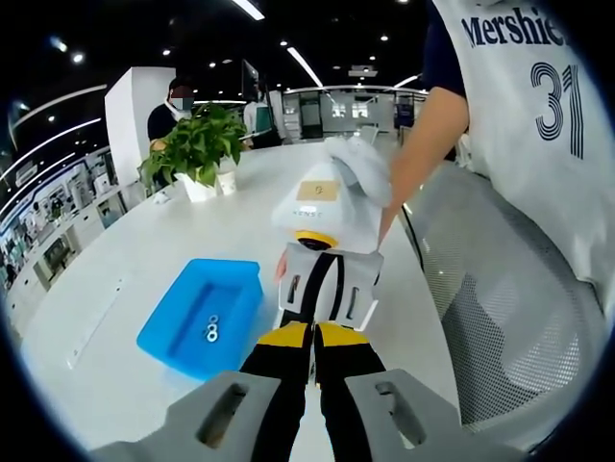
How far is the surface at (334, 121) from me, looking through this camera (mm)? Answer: 4955 millimetres
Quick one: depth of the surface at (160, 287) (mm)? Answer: 292 millimetres
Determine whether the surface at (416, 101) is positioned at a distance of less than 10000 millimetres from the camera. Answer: Yes
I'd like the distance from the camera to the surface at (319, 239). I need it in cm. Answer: 12.0 centimetres
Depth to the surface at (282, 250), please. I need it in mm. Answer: 367 millimetres
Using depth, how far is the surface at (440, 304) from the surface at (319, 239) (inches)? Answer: 9.2 inches
